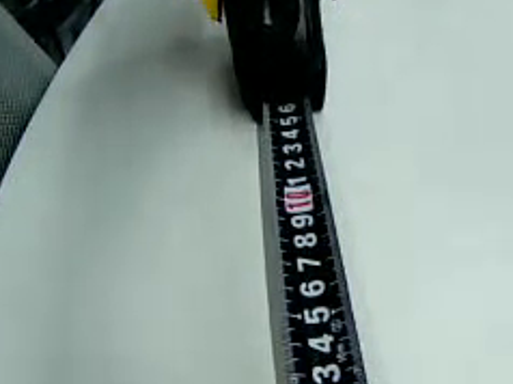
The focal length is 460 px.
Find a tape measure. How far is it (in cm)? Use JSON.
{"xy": [317, 335], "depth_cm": 13.5}
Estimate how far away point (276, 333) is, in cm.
15.1
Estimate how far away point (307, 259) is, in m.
0.154
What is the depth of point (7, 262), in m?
0.178
